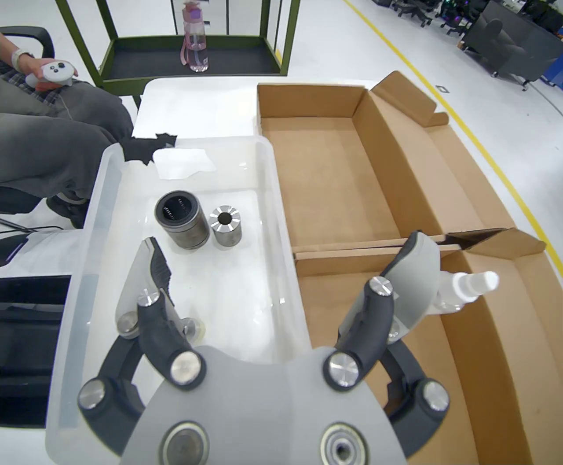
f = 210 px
Which is nearer in depth, the point at (228, 10) or the cardboard box near (334, 184)? -> cardboard box near (334, 184)
For this photo, is the point at (382, 157) or the point at (483, 254) closer to the camera? -> point at (483, 254)
How far away from the viewer does the point at (477, 111) sit (inches)? A rough figure will do. -> 68
What's the z-distance of the point at (244, 54) from the camera (inches)? A rough figure will do. -> 35
distance from camera to the point at (492, 225) (inches)? A rough figure will do. -> 14
